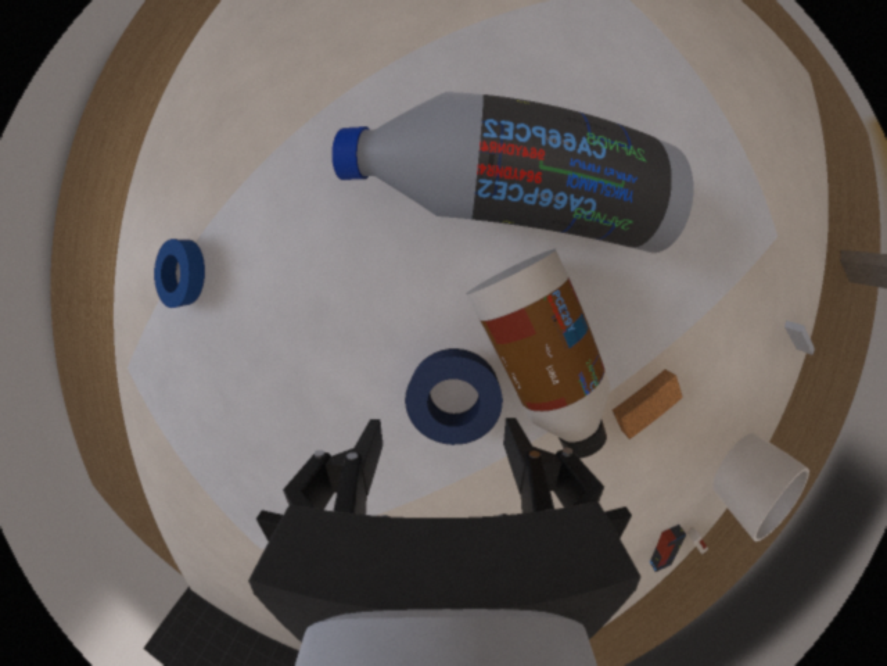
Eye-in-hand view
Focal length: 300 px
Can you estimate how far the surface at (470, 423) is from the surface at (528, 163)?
146 mm
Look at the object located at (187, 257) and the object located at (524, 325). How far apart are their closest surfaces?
211 mm
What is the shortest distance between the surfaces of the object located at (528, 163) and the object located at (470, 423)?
76 mm
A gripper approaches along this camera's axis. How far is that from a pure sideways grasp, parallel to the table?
78°
